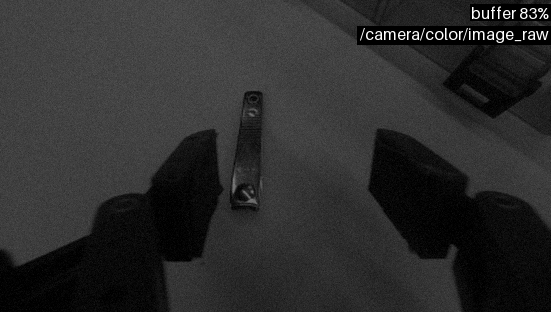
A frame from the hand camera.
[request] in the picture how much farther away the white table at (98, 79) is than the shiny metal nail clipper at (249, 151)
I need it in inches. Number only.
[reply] 1.0
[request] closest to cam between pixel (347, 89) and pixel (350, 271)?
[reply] pixel (350, 271)
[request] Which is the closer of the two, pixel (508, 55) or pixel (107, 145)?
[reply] pixel (508, 55)
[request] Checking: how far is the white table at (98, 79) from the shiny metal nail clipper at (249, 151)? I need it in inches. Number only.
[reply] 3.6
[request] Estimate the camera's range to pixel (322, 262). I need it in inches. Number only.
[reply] 4.5
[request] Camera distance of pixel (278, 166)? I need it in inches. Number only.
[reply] 5.0
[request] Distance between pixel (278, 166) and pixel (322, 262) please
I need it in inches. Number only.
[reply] 1.8
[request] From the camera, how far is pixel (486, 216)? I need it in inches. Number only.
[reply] 2.6
